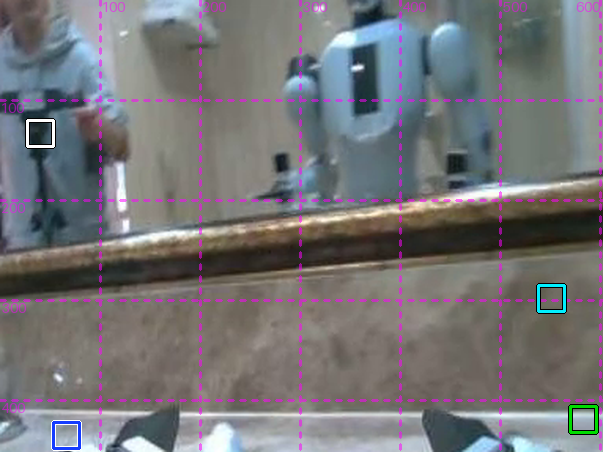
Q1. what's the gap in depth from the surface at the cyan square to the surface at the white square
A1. Around 43.1 in, I think.

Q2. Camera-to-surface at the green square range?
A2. 20.1 in.

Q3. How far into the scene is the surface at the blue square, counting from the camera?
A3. About 24.5 in.

